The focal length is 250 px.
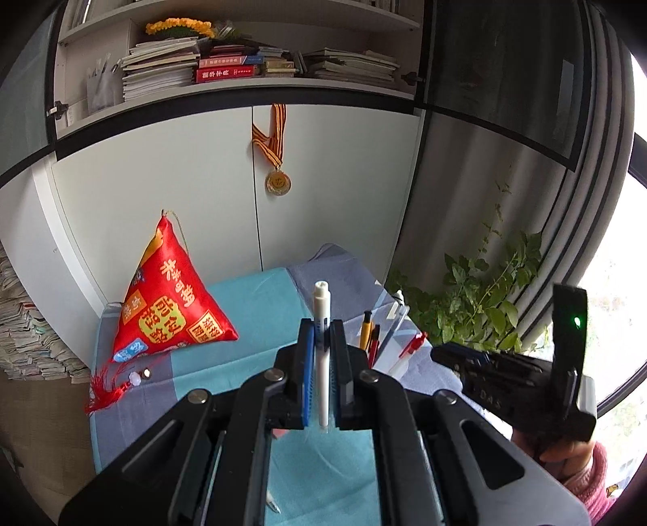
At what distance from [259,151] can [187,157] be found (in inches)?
6.69

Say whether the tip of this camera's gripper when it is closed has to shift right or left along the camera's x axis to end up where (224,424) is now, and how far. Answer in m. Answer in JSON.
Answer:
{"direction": "left", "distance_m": 0.033}

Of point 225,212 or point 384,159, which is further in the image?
point 384,159

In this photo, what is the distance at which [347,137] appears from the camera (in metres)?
0.603

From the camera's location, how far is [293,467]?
0.740ft

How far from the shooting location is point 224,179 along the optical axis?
1.731ft

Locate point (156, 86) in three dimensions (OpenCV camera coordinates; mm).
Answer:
(-379, -400, 351)

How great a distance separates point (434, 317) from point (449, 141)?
22.20 inches

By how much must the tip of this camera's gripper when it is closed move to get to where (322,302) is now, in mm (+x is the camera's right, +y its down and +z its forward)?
(-1, -18, -22)

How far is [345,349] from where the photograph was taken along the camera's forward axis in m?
0.097

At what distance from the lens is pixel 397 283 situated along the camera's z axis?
720mm

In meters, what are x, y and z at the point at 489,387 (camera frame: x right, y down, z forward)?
(0.114, 0.085, 0.129)

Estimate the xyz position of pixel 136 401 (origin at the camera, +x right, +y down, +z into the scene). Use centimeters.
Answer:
(-27.9, 20.4, 24.6)

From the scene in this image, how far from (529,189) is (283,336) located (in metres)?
0.708

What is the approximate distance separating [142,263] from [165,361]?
16.0 centimetres

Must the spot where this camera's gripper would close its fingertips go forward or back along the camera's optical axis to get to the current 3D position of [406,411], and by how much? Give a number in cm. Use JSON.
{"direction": "back", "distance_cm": 7.2}

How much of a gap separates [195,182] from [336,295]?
0.406 m

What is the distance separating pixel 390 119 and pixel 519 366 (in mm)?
689

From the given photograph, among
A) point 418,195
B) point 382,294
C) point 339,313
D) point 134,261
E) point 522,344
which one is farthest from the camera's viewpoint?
point 418,195

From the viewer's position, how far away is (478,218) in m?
0.662

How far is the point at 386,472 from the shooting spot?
0.130ft

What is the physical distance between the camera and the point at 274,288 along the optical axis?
1.512 feet

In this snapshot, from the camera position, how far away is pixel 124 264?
50.6cm

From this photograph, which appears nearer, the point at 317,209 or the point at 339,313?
the point at 339,313

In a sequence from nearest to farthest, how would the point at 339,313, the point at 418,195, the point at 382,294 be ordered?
1. the point at 339,313
2. the point at 382,294
3. the point at 418,195

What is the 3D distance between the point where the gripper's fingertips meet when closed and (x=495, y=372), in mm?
147

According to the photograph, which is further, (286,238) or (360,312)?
(286,238)
